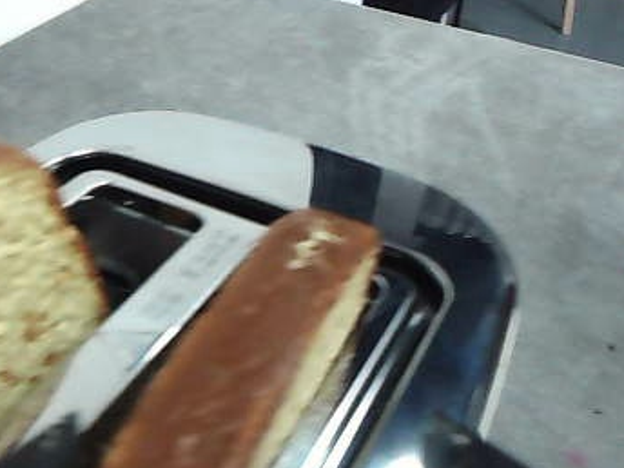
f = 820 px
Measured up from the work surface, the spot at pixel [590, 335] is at 0.0 cm.
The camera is 31.8 cm above the work surface.
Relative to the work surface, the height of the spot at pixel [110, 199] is 17.9 cm.
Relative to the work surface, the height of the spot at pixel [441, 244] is 18.2 cm.
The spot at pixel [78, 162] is 18.3 cm above the work surface.
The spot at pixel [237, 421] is 22.7 cm above the work surface.
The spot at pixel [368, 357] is 18.2 cm above the work surface.
